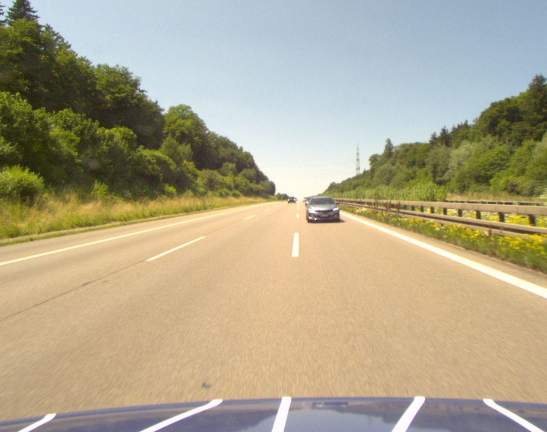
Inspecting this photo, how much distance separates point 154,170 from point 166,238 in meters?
35.9

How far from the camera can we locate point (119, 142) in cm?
4045

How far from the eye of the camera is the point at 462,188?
251 ft

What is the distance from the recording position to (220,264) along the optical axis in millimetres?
10022

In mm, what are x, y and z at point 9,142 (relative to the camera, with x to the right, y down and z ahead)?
(-17196, -4848, 26123)

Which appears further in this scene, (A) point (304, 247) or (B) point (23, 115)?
(B) point (23, 115)

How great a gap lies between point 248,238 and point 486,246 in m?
8.97

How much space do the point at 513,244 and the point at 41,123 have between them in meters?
31.4

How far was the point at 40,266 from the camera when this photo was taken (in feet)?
34.9

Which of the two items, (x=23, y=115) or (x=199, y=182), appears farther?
(x=199, y=182)

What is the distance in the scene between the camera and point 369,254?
10.6 m

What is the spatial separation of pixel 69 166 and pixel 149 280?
29045mm

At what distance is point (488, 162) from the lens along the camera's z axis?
73.5m

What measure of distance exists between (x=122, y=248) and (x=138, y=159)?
116 ft

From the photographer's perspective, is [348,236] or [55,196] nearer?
[348,236]

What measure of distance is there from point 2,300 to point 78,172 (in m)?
28.5

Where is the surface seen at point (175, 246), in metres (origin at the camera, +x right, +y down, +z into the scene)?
(-3.43, 1.04, 14.03)

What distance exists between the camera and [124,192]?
124 feet

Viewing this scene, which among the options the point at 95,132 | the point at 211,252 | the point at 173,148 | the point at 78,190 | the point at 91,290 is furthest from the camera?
the point at 173,148

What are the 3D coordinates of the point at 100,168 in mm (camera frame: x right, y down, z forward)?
(-16468, -4590, 37913)

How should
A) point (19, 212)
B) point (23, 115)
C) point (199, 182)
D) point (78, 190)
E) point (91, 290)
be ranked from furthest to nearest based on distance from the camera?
point (199, 182)
point (78, 190)
point (23, 115)
point (19, 212)
point (91, 290)

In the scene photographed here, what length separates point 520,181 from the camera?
55.3m

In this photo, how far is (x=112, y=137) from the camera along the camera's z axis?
39304 mm
